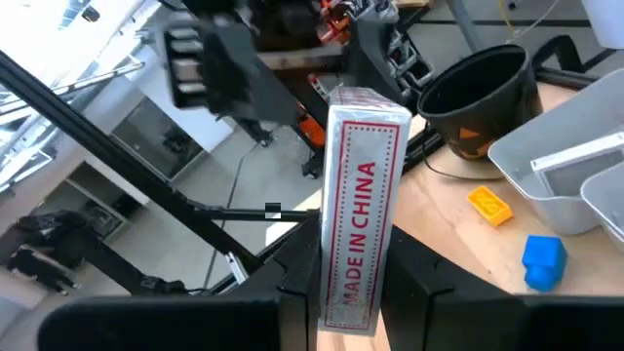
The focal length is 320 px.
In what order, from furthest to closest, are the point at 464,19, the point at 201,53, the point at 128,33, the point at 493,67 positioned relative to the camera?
the point at 128,33 > the point at 464,19 > the point at 493,67 > the point at 201,53

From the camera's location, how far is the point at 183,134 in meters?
5.02

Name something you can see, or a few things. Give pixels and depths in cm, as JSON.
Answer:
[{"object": "small boxed card deck", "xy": [353, 204], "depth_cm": 7.8}]

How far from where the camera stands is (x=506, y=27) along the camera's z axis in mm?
2567

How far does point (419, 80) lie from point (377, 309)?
2326 mm

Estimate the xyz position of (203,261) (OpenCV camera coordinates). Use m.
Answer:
(-1.090, 0.836, 3.097)

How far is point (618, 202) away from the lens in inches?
13.07

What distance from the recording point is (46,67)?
3.48 meters

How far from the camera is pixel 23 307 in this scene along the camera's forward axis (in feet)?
13.39

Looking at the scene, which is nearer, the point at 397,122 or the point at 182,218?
the point at 397,122

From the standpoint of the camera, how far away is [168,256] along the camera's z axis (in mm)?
3892

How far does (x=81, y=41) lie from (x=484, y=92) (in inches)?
175.95

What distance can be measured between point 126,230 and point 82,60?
2728 mm

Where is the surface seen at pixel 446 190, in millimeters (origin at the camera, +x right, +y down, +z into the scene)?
(238, 24, 562)

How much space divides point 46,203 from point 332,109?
5877 mm

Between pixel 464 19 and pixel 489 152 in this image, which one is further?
pixel 464 19

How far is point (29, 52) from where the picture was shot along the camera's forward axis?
10.615 ft

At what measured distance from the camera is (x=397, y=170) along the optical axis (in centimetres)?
7.4
